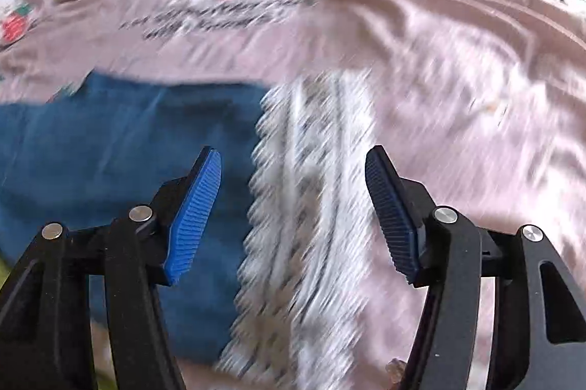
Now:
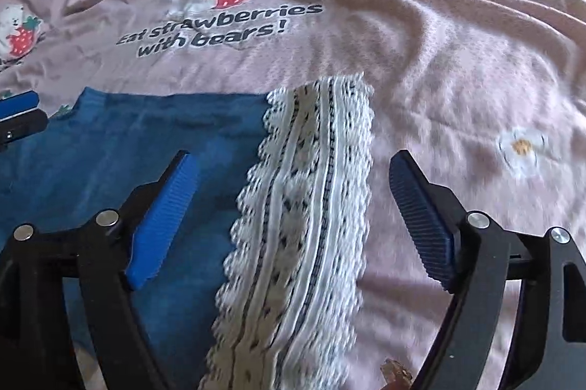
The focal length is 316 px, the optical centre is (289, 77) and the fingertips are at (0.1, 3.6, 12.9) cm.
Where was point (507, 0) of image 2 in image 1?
out of view
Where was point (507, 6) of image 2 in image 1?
[475, 3]
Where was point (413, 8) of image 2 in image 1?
[394, 3]
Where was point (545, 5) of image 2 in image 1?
[508, 3]
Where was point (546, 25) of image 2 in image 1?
[509, 19]
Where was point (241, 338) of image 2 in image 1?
[265, 307]
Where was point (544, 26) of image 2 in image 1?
[507, 19]
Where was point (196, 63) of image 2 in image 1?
[204, 45]
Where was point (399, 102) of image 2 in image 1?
[387, 78]
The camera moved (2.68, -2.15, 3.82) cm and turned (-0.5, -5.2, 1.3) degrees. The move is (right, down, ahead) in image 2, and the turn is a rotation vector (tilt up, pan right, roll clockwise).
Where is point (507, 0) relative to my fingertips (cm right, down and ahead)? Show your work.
In image 1: out of view, so can't triangulate
Depth ~ 21.9 cm
Right of the camera ~ 18.8 cm
Down from the camera ~ -6.7 cm
Offset = (right, down, depth) - fingertips = (18.8, -6.7, 21.9) - (0.1, 3.6, 12.9) = (18.7, -10.3, 9.0) cm
If I closed now, would that point be between the fingertips? no
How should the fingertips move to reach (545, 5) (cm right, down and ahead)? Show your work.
In image 1: (508, 3)
Lens distortion: too large to triangulate
Depth ~ 19.8 cm
Right of the camera ~ 21.8 cm
Down from the camera ~ -6.1 cm
Offset = (right, down, depth) - fingertips = (21.8, -6.1, 19.8) - (0.1, 3.6, 12.9) = (21.7, -9.7, 6.9) cm
If I closed now, would that point be between the fingertips? no
